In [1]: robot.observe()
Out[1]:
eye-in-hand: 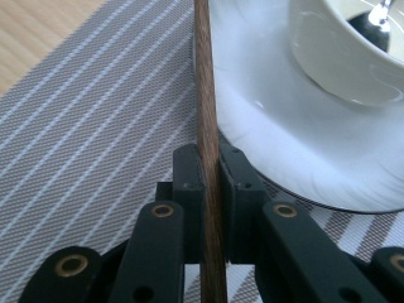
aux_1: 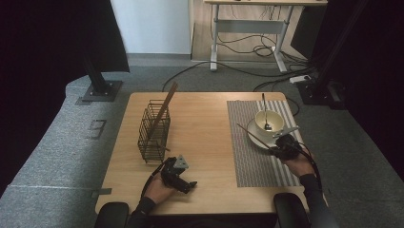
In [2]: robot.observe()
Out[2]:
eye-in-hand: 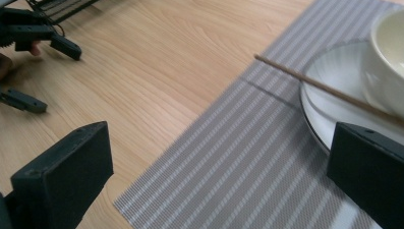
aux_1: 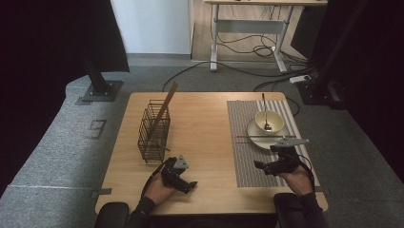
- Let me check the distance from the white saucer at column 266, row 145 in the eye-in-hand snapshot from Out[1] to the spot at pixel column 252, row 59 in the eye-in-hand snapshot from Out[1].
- 0.061 metres
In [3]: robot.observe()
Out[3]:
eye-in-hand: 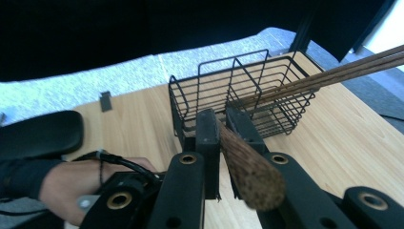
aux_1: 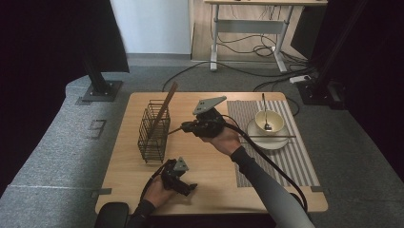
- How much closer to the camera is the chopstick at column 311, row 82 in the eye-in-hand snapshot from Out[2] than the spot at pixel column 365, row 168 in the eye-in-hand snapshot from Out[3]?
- 0.140 metres
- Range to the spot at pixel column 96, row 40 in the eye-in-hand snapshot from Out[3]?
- 1.075 metres
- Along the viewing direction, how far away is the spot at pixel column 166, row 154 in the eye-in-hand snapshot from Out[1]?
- 0.170 metres
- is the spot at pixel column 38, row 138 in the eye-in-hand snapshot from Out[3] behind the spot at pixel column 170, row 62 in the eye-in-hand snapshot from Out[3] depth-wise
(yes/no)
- No
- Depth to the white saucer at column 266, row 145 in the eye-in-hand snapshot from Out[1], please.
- 0.171 metres
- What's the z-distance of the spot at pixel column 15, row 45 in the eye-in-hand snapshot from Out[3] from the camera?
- 0.938 metres
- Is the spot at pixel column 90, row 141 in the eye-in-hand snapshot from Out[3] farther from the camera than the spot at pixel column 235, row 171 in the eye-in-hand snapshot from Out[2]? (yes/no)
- Yes
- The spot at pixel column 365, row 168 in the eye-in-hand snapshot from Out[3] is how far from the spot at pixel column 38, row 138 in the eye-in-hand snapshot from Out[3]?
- 0.561 metres
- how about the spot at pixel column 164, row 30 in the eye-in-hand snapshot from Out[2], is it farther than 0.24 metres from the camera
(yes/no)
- Yes
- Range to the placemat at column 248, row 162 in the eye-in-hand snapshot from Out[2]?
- 0.210 metres
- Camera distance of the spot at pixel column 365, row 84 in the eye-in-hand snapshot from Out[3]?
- 1.450 metres
